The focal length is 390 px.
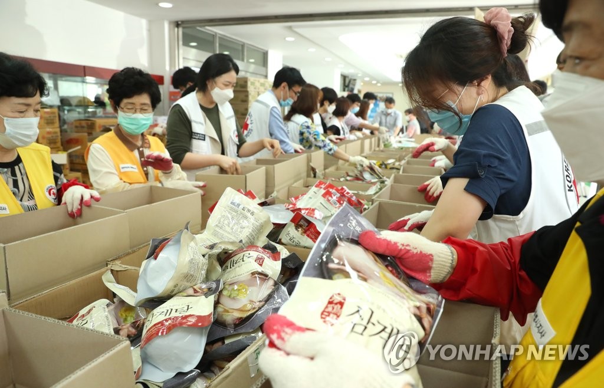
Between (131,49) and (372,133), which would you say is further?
(372,133)

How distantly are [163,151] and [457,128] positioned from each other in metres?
1.50

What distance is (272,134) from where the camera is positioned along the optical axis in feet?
10.7

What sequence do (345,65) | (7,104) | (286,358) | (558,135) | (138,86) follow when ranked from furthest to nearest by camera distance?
(345,65) > (138,86) > (7,104) > (558,135) > (286,358)

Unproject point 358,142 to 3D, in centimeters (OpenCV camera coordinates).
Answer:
(59, -53, 400)

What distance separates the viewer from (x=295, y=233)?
129 centimetres

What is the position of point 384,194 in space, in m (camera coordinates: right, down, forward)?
(0.41, 0.00, 1.90)

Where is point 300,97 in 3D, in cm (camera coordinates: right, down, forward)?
(-1, -89, 356)

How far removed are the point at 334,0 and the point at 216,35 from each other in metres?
3.33

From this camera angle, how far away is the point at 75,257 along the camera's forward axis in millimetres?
1129

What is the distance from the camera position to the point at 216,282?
3.13 feet

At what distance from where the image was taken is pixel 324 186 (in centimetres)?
159

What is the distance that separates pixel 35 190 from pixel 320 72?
493 inches

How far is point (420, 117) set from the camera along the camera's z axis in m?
1.44

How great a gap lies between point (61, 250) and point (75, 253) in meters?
0.05

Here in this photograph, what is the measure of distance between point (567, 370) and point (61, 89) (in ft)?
18.6

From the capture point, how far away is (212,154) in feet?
7.62

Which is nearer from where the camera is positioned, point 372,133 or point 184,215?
point 184,215

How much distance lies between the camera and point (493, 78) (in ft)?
3.67

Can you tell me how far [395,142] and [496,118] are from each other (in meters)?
4.94

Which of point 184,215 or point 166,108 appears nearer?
point 184,215

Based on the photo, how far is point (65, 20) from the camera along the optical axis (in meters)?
4.78

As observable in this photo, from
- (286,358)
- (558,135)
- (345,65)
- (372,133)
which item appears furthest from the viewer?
(345,65)
